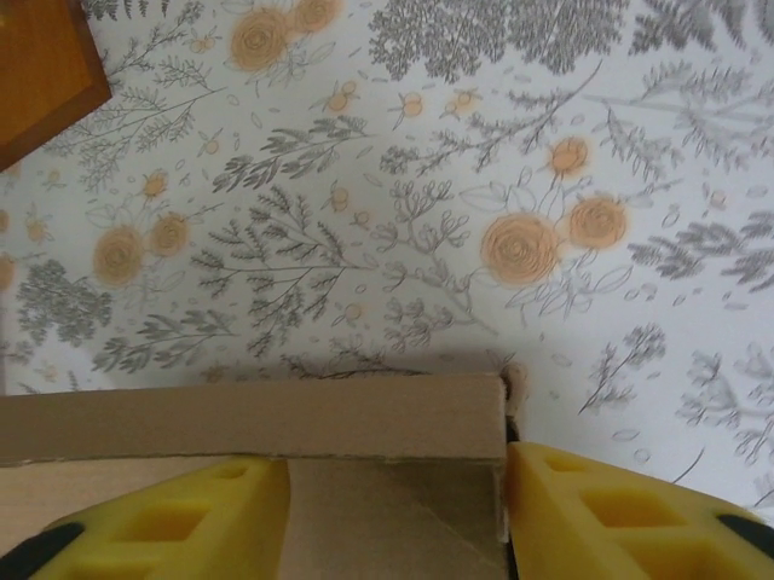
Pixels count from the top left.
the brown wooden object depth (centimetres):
33
